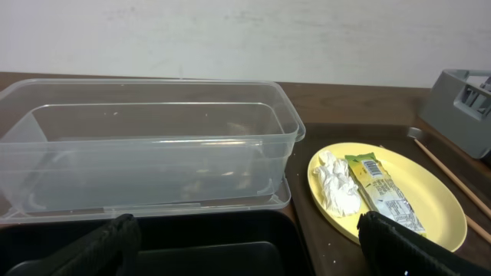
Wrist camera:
Which half of the photo would you search to find the white tissue, left or right?
[1] left
[2] right
[2] right
Would a person facing the camera need to reach to their left to get the white tissue?
[1] yes
[2] no
[1] yes
Suppose the picture is shown in a mirror. Does the yellow plate at column 432, row 199 then appear on the left?
[1] no
[2] yes
[2] yes
